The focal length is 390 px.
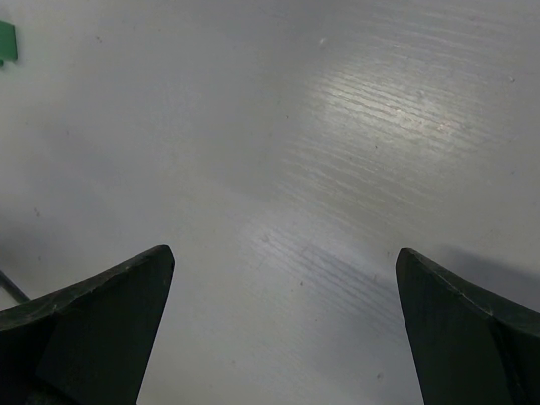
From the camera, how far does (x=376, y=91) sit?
0.592 feet

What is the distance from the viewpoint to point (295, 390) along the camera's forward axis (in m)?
0.218

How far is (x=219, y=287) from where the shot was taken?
24.2 cm

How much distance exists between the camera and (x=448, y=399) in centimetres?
9.4

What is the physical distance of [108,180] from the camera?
0.959 feet

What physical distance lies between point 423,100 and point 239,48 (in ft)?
0.353

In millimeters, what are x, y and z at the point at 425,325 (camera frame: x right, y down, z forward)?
(46, 36, 111)

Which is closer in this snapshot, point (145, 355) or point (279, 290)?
point (145, 355)

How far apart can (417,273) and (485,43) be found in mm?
103

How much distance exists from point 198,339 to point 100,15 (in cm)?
23.4

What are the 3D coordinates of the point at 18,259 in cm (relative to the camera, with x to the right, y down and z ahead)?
(-23.0, 5.3, 37.2)

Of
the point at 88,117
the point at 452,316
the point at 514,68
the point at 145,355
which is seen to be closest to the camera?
the point at 452,316

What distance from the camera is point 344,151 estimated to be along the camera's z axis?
0.627ft

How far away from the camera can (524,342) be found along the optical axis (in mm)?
62

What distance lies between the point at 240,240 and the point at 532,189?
0.150 meters

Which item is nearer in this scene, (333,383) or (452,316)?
(452,316)

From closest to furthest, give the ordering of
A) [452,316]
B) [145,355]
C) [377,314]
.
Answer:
[452,316] → [145,355] → [377,314]

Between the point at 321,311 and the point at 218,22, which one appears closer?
the point at 321,311

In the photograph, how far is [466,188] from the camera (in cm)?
16.2

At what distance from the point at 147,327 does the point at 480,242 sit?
0.444 feet

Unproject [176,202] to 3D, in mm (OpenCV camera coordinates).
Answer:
(-59, 0, 256)

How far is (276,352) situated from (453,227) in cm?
12.1

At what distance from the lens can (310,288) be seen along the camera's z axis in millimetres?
207
